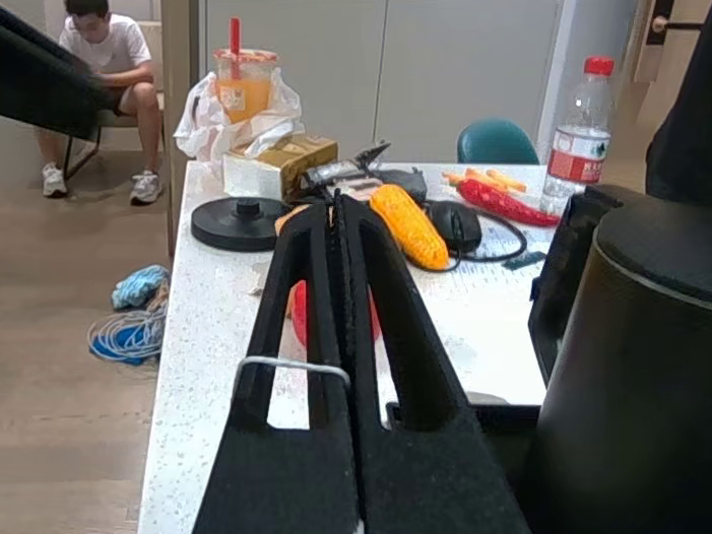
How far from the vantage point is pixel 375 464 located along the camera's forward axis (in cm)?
7.6

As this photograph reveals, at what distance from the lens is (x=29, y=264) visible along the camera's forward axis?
2.463m

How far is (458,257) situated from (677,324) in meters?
0.482

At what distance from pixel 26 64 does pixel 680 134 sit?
1.013 metres

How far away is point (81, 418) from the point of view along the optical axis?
1.666 meters

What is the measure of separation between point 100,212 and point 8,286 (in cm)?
77.6

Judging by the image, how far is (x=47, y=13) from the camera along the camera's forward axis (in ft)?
10.306

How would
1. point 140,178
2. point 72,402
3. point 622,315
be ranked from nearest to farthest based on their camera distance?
point 622,315
point 72,402
point 140,178

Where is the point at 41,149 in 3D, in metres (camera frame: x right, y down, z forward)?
(-1.611, -0.602, 3.137)

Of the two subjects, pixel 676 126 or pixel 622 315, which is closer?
pixel 622 315

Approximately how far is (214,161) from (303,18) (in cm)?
109.6

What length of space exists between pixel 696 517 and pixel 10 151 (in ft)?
11.026

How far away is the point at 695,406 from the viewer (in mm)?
300

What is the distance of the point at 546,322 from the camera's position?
466 millimetres

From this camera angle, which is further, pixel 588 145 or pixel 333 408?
pixel 588 145

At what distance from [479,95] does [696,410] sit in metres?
1.795

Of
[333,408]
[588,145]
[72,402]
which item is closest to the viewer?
[333,408]

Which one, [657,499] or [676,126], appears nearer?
[657,499]

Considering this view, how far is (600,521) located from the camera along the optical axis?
34.5 centimetres

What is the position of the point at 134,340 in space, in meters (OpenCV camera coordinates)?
(-0.699, 0.229, 1.987)

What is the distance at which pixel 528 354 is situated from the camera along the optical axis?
59.7 cm

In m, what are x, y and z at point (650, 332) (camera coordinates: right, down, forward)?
(0.128, 0.028, 0.304)

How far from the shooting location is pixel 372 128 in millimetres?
1975
